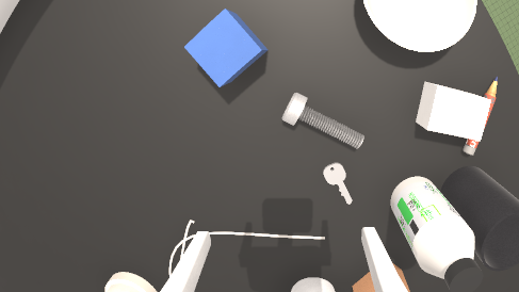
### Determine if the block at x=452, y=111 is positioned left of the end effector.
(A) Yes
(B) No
B

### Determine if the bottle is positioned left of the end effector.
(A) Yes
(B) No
B

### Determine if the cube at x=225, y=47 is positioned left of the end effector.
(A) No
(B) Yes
B

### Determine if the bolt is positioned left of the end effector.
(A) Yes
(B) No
B

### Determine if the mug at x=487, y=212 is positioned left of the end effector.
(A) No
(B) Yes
A

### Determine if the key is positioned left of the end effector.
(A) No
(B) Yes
A

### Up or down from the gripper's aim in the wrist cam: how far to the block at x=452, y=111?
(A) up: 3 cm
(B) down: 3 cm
A

